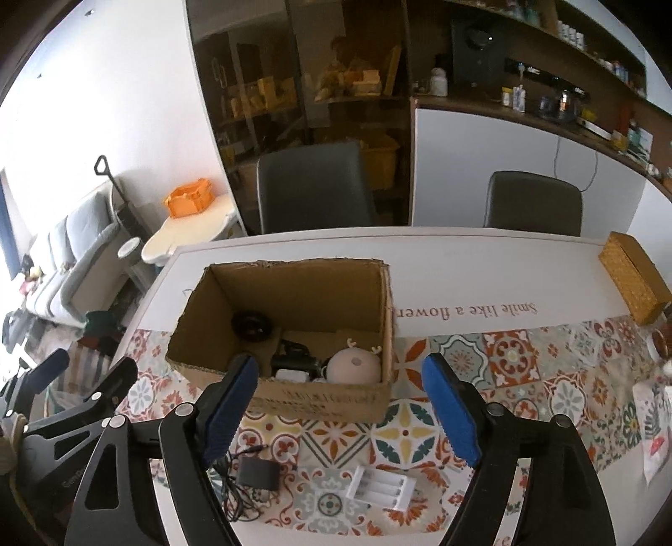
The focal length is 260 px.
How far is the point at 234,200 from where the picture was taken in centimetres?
115.6

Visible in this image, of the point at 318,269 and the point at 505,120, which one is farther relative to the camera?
the point at 505,120

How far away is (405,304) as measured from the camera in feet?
1.422

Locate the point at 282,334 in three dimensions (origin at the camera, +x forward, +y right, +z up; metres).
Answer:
(0.402, -0.092, -0.073)

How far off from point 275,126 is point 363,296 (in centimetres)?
98.5

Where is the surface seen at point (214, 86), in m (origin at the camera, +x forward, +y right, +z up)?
(0.751, -0.536, 0.867)

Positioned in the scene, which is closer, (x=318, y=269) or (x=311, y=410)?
(x=311, y=410)

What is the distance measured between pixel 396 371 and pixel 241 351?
241mm

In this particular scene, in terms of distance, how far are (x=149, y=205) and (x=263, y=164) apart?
1.417 meters

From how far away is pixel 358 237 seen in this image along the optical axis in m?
0.574

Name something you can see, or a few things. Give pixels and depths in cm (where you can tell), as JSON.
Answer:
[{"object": "open cardboard box", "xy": [294, 264], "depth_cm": 30.0}, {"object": "white battery charger", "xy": [384, 486], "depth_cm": 23.6}, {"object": "woven yellow box", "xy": [634, 277]}]

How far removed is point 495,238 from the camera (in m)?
0.531

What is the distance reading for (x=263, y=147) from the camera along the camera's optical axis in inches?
39.62

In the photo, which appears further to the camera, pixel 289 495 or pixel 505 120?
pixel 505 120

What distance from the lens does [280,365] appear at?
1.155ft

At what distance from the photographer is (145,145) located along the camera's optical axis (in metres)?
1.176

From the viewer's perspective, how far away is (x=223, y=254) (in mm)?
591

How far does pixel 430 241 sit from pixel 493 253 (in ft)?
0.485
